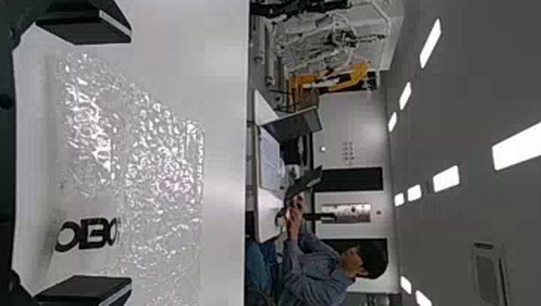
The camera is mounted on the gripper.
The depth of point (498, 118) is 3.26 m.
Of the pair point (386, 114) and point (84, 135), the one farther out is point (386, 114).
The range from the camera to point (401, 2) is 6.21 m.
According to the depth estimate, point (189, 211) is 0.41 m from the camera.
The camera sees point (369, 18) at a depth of 5.85 m.
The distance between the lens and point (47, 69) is 0.23 m.
